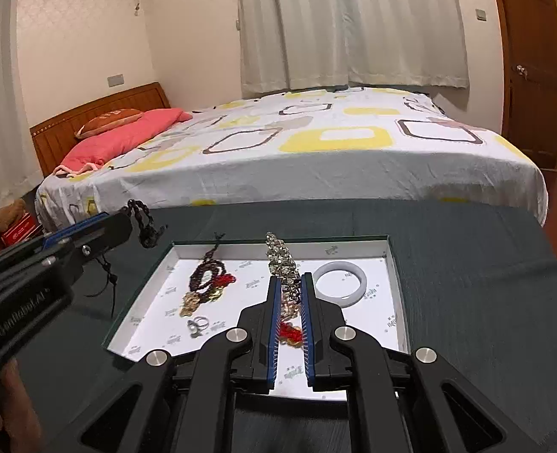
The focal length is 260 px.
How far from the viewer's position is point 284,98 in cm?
146.7

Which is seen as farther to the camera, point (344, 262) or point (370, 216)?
point (370, 216)

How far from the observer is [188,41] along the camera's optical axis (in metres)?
1.676

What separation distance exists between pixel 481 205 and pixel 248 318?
52.5 centimetres

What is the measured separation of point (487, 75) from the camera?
1.189 meters

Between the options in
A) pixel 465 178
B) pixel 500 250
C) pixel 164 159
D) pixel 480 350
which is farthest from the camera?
pixel 164 159

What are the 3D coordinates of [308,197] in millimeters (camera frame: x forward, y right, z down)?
(537, 62, -61)

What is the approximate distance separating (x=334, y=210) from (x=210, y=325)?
298mm

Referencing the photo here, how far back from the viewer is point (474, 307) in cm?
22.6

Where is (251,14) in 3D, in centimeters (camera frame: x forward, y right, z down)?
(139.4, -21.4, -150.2)

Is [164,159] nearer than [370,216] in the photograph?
No

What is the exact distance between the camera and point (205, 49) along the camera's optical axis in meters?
1.695

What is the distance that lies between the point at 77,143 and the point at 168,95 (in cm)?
104.9

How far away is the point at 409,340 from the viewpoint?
196mm

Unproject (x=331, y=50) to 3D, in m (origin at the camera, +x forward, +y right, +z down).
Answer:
(1.420, 0.339, -1.163)

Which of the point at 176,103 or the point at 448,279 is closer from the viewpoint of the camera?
the point at 448,279

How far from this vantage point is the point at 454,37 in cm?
109.4

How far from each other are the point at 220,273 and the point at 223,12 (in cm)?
208.3

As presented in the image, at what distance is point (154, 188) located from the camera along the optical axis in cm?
67.3

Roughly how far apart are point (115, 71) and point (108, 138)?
3.107 feet

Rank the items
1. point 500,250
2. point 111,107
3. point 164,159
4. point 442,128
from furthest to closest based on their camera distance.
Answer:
point 111,107 → point 164,159 → point 442,128 → point 500,250

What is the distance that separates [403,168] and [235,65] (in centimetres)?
180.1

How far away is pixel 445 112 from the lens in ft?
4.831
